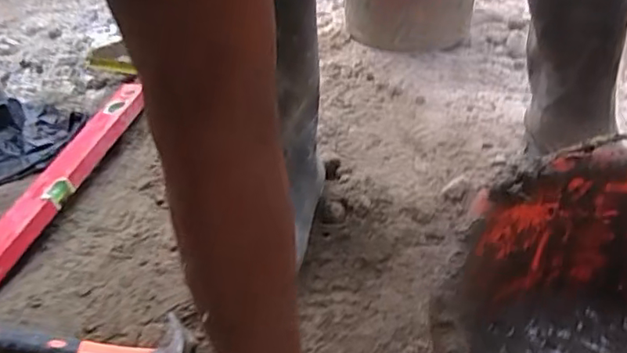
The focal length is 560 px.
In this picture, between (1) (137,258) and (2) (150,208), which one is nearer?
(1) (137,258)

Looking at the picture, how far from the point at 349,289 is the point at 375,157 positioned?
259mm

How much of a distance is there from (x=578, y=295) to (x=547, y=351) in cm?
7.3

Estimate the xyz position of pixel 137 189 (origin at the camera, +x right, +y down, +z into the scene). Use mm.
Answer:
(-286, 21, 927)

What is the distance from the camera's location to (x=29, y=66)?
130.8cm

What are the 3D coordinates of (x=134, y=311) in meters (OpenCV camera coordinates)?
(-0.216, 0.165, 0.687)

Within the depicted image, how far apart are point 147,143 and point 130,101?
0.272 feet

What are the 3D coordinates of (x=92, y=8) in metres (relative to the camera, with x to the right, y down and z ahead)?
(-0.593, -0.455, 1.538)

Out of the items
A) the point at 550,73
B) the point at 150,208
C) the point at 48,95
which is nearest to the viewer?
the point at 550,73

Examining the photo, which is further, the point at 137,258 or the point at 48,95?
the point at 48,95

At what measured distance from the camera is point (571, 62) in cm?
65.4

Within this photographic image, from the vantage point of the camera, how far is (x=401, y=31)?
1.095m

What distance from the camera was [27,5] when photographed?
5.266 ft

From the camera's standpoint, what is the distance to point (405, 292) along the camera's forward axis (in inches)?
27.04

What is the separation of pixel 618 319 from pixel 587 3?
0.348 metres

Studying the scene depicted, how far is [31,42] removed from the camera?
1396mm

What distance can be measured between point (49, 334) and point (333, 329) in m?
0.336

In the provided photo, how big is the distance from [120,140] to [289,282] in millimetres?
726

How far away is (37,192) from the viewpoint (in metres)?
0.873

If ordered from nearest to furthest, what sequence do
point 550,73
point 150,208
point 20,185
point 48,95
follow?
point 550,73 < point 150,208 < point 20,185 < point 48,95

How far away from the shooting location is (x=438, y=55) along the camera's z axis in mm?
1104

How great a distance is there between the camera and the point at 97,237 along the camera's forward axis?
0.844 m

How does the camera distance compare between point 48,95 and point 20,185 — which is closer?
point 20,185
